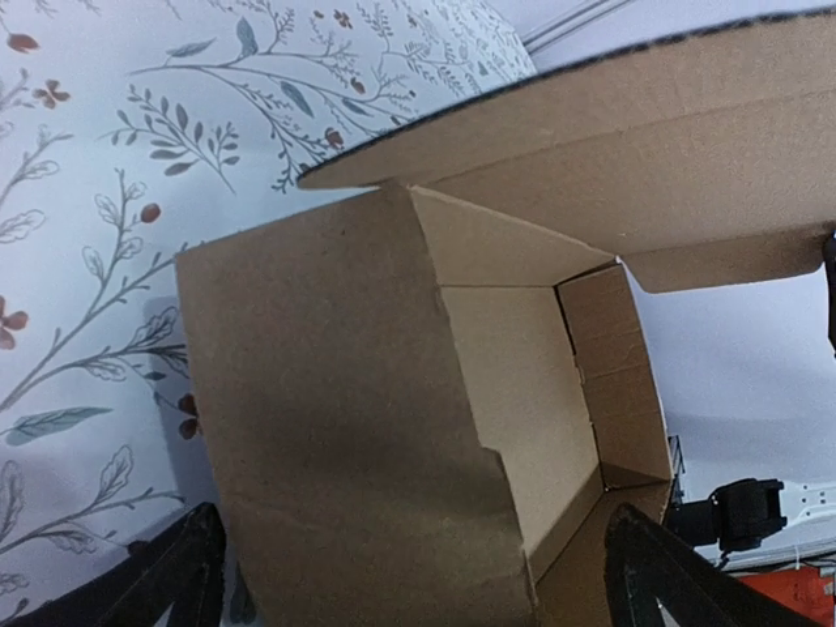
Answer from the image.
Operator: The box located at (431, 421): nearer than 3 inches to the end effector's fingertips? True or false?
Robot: True.
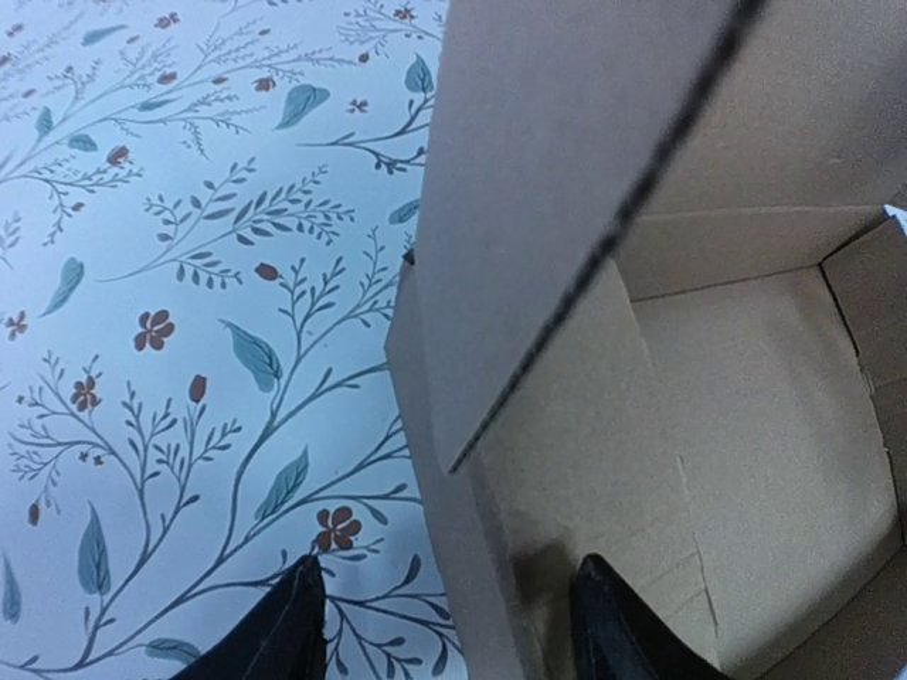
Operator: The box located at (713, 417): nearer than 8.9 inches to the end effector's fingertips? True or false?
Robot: True.
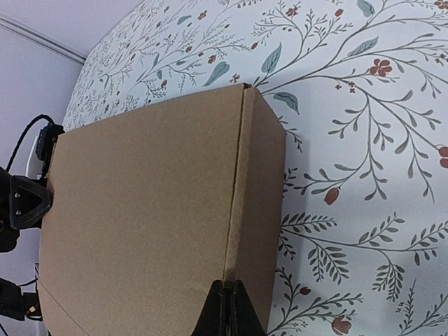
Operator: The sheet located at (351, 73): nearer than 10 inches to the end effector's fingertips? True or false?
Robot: True.
